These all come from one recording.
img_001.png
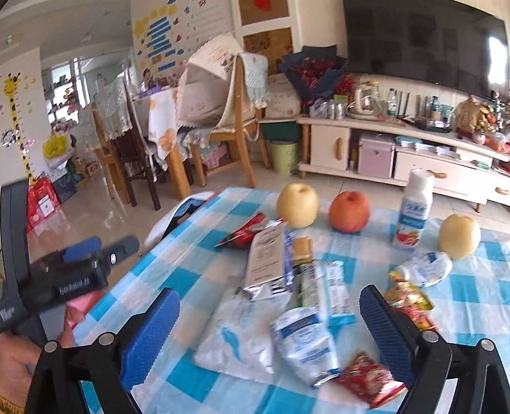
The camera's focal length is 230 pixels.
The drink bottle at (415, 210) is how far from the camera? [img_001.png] 11.3 inches.
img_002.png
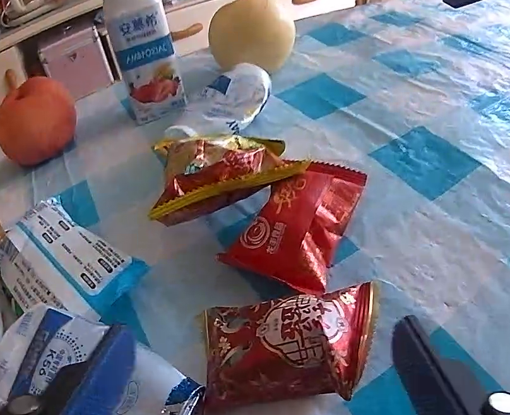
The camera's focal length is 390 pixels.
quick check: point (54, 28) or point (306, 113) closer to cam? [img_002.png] Point (306, 113).
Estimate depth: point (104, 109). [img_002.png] 14.0 inches.
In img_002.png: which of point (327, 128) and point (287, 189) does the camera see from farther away Point (327, 128).
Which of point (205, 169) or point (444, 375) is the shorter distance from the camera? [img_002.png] Point (444, 375).
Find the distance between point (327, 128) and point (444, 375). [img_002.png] 8.5 inches.
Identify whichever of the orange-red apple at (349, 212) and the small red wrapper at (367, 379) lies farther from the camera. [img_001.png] The orange-red apple.
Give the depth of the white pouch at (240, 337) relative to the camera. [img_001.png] 9.0 inches.
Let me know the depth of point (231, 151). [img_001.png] 82.7 inches.
